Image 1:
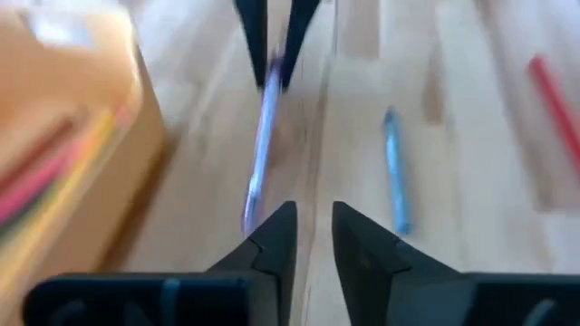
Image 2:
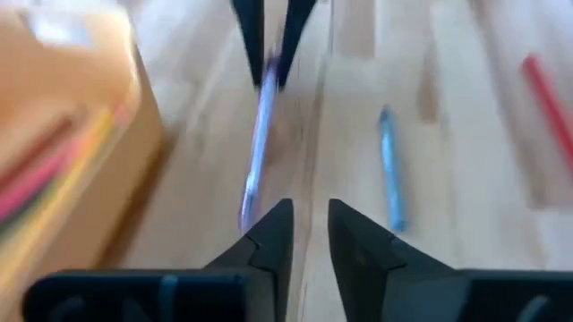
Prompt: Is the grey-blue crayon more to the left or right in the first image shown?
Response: Right

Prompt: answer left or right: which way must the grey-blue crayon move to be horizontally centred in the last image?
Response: Left

